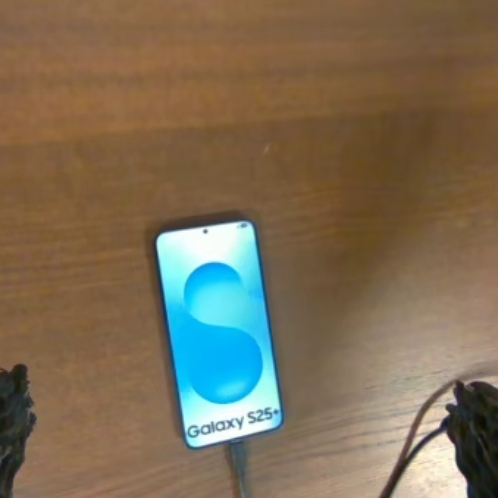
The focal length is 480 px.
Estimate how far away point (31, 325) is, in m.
0.322
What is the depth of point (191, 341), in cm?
34.0
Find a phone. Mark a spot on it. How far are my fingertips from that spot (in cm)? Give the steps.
Where the fingertips would meet: at (244, 403), depth ≈ 9.5 cm
Phone: at (207, 254), depth ≈ 34.3 cm
Forward = object depth − fingertip depth = 34.3 − 9.5 = 24.8 cm
Right of the fingertips ≈ -2.9 cm
Down from the fingertips ≈ -1.9 cm
Total distance = √(forward² + right² + down²) = √(24.8² + (-2.9)² + (-1.9)²) = 25.0 cm
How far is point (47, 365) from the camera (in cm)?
32.4
